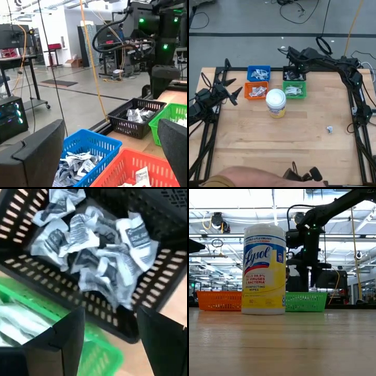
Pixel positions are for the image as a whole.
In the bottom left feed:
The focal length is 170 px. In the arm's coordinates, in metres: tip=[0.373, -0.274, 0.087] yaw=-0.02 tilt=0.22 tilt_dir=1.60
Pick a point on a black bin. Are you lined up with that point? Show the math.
Black bin: pixel (5, 256)
Spot straight below the gripper: (105, 292)
Error right in the image ≈ -0.090 m
Error up in the image ≈ 0.035 m
Image right, in the arm's axes = (cos(yaw), sin(yaw)) = (cos(-0.02), sin(-0.02)) = (1.000, -0.020)
Image up, in the arm's axes = (-sin(yaw), cos(yaw)) = (0.020, 1.000)
Move = error right × image right + error up × image up = -0.090 × (1.000, -0.020) + 0.035 × (0.020, 1.000) = (-0.089, 0.037) m
New position = tip + move = (0.373, -0.274) + (-0.089, 0.037) = (0.284, -0.237) m
Distance to move = √((-0.089)² + 0.037²) = 0.096 m
Lined up (within 0.02 m)? 0.096 ≥ 0.02, so no
